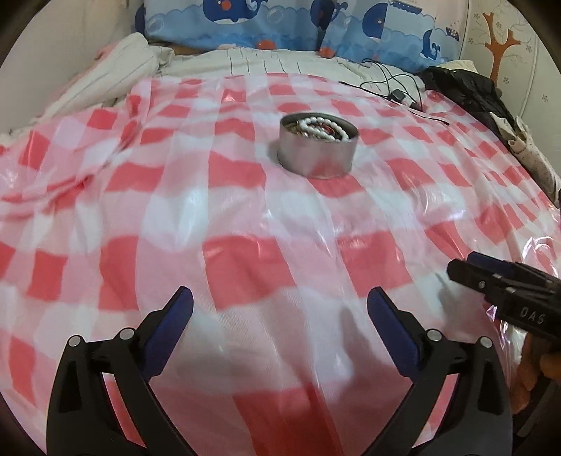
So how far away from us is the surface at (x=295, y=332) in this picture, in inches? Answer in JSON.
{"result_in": 4.8}

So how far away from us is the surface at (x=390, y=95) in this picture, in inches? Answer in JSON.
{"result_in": 22.0}

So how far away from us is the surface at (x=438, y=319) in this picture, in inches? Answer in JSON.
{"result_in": 5.1}

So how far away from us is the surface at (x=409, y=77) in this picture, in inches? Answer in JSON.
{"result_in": 25.2}

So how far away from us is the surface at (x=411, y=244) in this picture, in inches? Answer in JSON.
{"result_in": 6.9}

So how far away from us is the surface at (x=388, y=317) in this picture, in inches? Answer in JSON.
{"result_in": 3.3}

